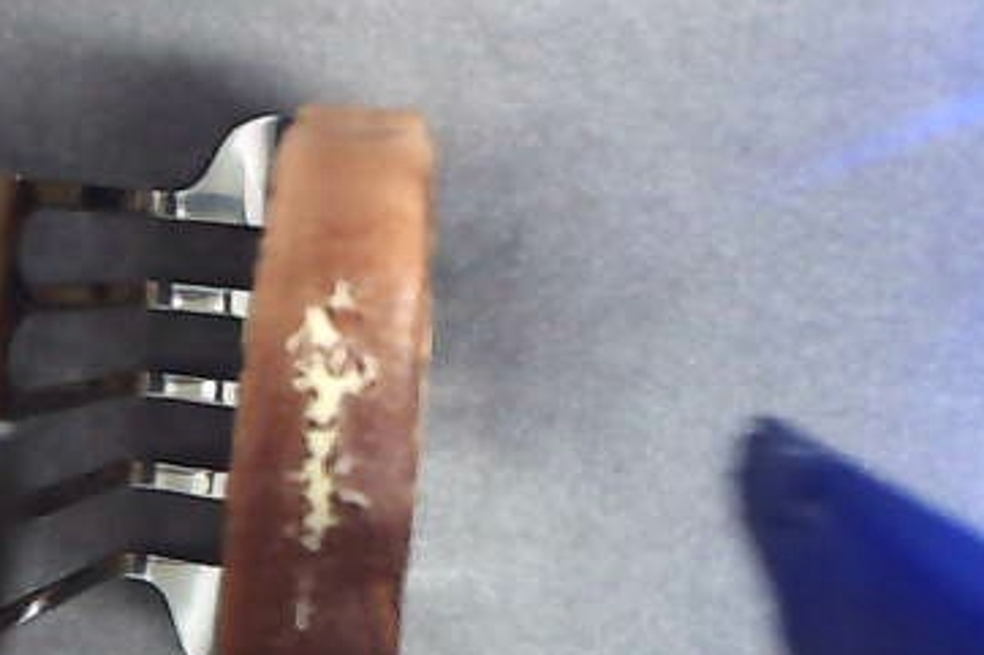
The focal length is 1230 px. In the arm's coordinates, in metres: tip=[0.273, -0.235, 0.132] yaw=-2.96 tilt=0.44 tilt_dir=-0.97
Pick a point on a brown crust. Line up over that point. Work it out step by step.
Brown crust: at (322, 457)
Where the gripper would land: (384, 462)
Offset right in the picture ≈ -0.001 m
Offset up in the picture ≈ 0.003 m
Picture right, in the arm's axes = (cos(yaw), sin(yaw)) = (cos(-2.96), sin(-2.96)) = (-0.984, -0.181)
Picture up, in the arm's axes = (-sin(yaw), cos(yaw)) = (0.181, -0.984)
Move = offset right × picture right + offset up × picture up = -0.001 × (-0.984, -0.181) + 0.003 × (0.181, -0.984) = (0.002, -0.003) m
Target = tip + move = (0.273, -0.235) + (0.002, -0.003) = (0.275, -0.238) m
Length of the move = √(0.002² + (-0.003)²) = 0.004 m
Lined up before moving (within 0.02 m)? 0.004 < 0.02, so yes
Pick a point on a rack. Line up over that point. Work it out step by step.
Rack: at (115, 384)
Where the gripper would land: (384, 462)
Offset right in the picture ≈ -0.082 m
Offset up in the picture ≈ -0.004 m
Picture right, in the arm's axes = (cos(yaw), sin(yaw)) = (cos(-2.96), sin(-2.96)) = (-0.984, -0.181)
Picture up, in the arm's axes = (-sin(yaw), cos(yaw)) = (0.181, -0.984)
Move = offset right × picture right + offset up × picture up = -0.082 × (-0.984, -0.181) + (-0.004) × (0.181, -0.984) = (0.080, 0.019) m
Target = tip + move = (0.273, -0.235) + (0.080, 0.019) = (0.353, -0.216) m
Length of the move = √(0.080² + 0.019²) = 0.082 m
Lined up before moving (within 0.02 m)? 0.082 ≥ 0.02, so no
